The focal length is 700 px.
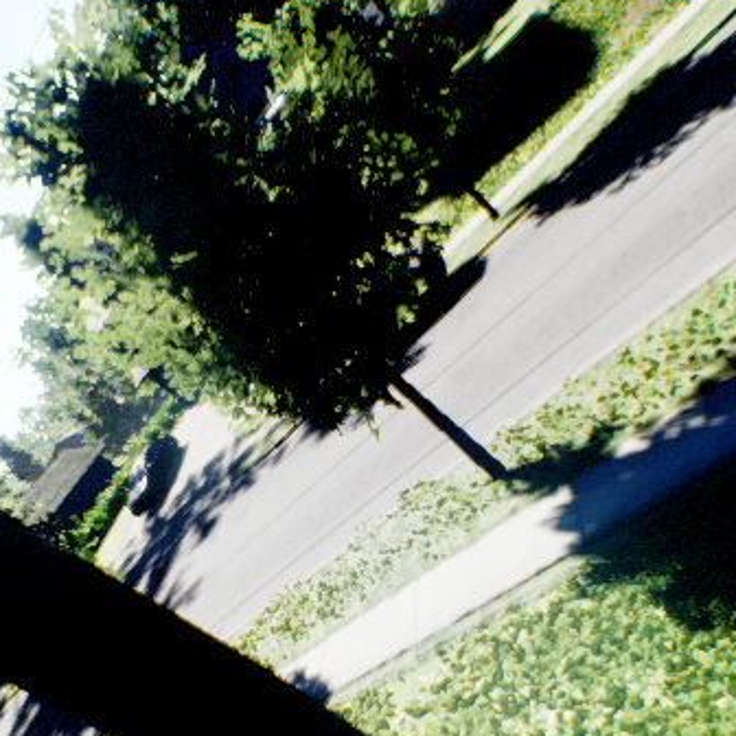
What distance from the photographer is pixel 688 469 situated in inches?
262

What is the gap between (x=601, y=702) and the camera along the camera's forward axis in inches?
202

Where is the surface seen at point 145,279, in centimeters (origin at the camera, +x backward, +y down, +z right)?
(-730, -87, -232)

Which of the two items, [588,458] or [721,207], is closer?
[588,458]

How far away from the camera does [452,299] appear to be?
57.0 ft

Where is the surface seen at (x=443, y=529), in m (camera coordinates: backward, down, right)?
(-9.20, 2.17, 0.98)

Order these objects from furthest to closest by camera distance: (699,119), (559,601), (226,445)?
(226,445) → (699,119) → (559,601)

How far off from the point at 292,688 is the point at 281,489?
46.9 feet

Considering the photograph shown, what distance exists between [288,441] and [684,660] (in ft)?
53.2

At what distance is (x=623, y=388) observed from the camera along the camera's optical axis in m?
8.47

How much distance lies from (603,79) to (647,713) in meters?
19.1

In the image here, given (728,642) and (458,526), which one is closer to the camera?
(728,642)

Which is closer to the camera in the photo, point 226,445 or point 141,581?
point 141,581

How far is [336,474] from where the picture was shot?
48.2ft

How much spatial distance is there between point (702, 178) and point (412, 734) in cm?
893

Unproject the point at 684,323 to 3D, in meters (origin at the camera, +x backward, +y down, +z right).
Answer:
(-8.51, -0.39, 3.45)

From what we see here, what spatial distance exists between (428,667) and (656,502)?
284 centimetres

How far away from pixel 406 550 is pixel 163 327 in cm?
441

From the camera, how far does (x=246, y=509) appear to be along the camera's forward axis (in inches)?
732

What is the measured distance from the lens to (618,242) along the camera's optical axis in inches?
475

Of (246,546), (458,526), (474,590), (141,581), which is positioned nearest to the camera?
(474,590)

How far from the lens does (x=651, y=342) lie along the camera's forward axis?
8795mm

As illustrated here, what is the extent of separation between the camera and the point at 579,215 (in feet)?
47.5
